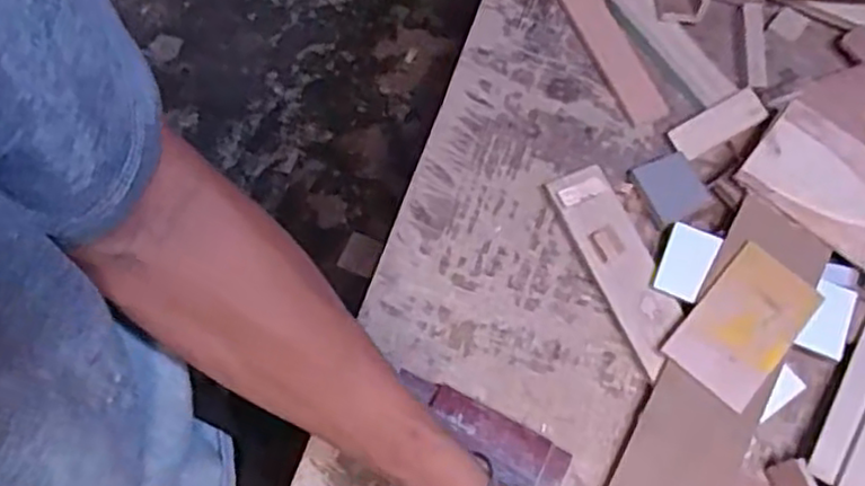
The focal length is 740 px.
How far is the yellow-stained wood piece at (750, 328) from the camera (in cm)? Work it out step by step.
Endpoints: (787, 269), (699, 385)
Actual size ≈ 12.0 cm
Apparent size = √((787 − 699)² + (385 − 269)²) = 146 px
Distance = focal length × actual size / apparent size = 740 × 12.0 / 146 = 60.8 cm
